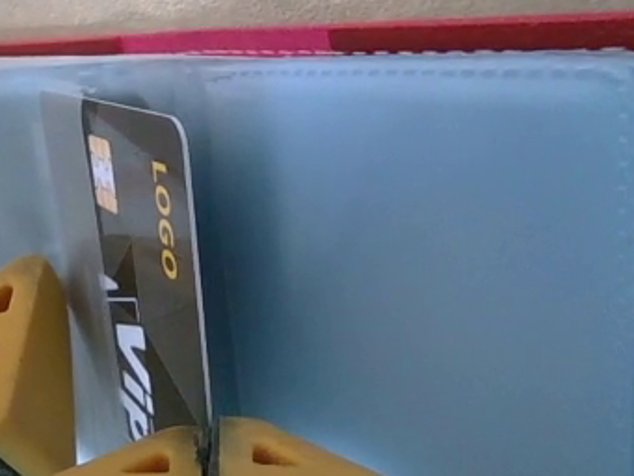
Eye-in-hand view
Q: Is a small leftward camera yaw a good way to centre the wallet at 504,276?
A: no
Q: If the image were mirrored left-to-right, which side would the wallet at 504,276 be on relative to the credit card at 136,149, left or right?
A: left
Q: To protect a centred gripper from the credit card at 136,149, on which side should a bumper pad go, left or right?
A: left
